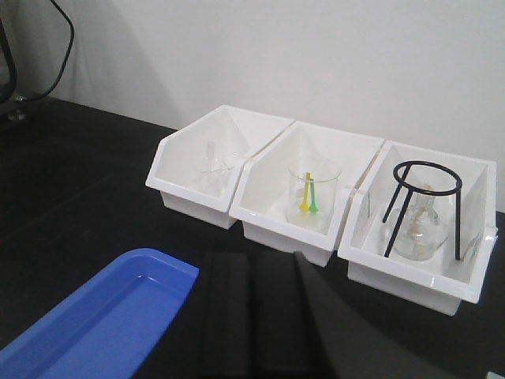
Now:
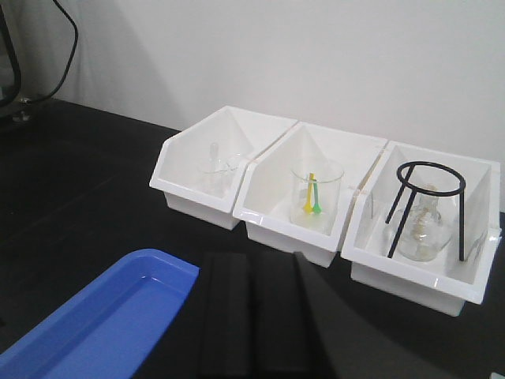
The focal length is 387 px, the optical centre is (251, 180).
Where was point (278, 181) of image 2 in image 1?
[275, 181]
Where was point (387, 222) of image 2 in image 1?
[383, 221]
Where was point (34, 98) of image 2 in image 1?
[29, 96]
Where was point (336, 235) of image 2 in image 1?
[333, 235]
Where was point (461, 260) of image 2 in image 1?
[458, 259]
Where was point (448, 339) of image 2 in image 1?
[444, 338]
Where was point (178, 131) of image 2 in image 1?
[175, 130]
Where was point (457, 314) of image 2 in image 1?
[453, 314]
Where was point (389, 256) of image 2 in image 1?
[385, 255]
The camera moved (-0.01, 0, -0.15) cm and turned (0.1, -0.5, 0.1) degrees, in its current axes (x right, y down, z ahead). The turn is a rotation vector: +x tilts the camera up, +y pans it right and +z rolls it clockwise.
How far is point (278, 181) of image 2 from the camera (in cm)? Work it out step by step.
Same point in image 1: (275, 181)
Lens distortion: small
With the camera's turn undone = (275, 181) rotated by (-0.1, 0.5, -0.1) degrees = (278, 182)
Shift in y = 182 − 181 = 1 px, too small to triangulate
Estimated depth ≈ 63.6 cm
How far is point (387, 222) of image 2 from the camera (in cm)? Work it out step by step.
Same point in image 1: (383, 221)
Lens distortion: small
With the camera's turn undone = (383, 221) rotated by (-0.1, 0.5, -0.1) degrees = (387, 222)
Shift in x = 387 − 387 = 0 px, too small to triangulate
Estimated depth ≈ 61.4 cm
